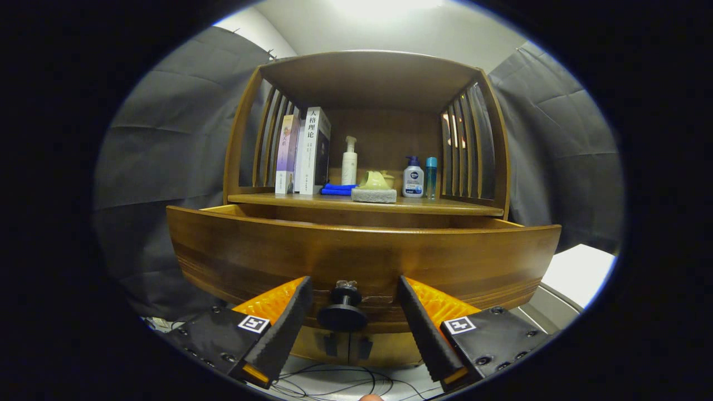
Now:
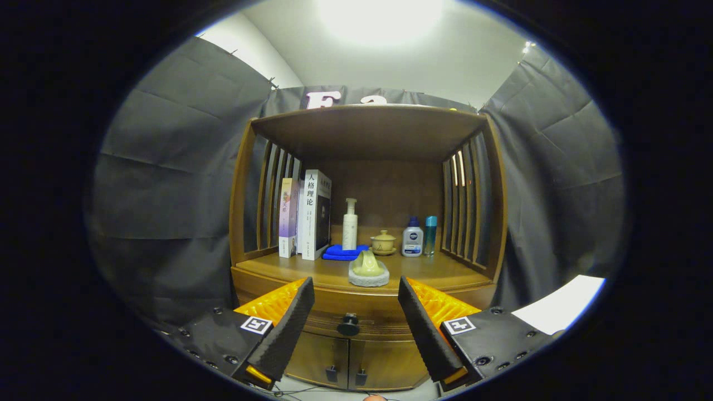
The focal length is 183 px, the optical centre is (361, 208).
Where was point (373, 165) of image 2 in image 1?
[372, 114]
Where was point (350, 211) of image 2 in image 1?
[349, 150]
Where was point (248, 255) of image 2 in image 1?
[241, 189]
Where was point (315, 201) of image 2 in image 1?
[315, 135]
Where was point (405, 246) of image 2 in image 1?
[406, 185]
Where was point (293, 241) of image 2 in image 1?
[291, 177]
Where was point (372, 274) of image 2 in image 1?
[379, 188]
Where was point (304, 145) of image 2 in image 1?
[306, 91]
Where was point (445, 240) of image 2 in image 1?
[445, 186]
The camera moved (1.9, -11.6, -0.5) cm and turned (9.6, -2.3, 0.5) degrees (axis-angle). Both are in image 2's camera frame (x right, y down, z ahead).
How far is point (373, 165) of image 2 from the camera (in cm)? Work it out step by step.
In image 1: (372, 114)
Lens distortion: too large to triangulate
Depth by eye: about 65.0 cm
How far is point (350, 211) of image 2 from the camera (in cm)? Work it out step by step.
In image 1: (349, 150)
Lens distortion: too large to triangulate
Depth by eye: about 55.0 cm
